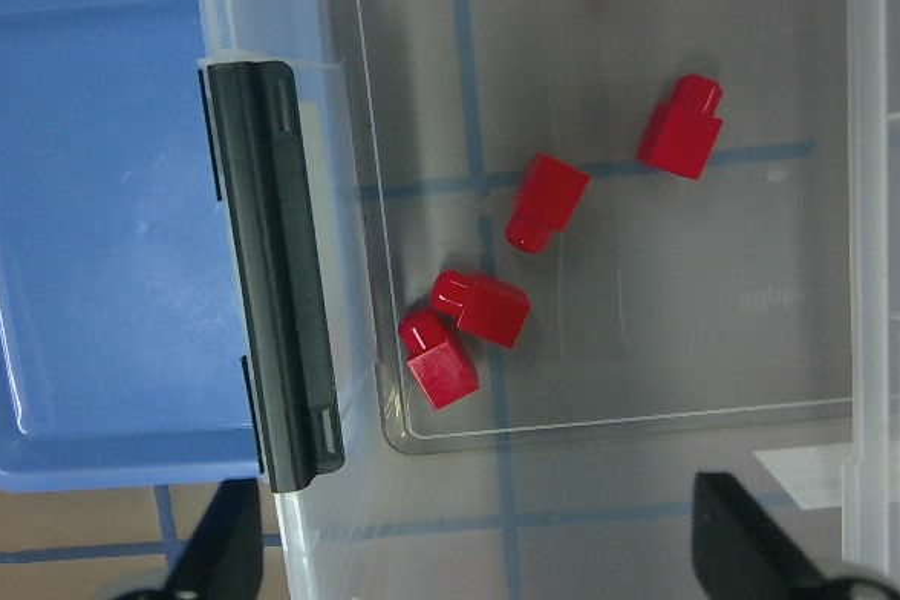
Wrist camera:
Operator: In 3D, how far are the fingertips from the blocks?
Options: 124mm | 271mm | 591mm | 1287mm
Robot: 271mm
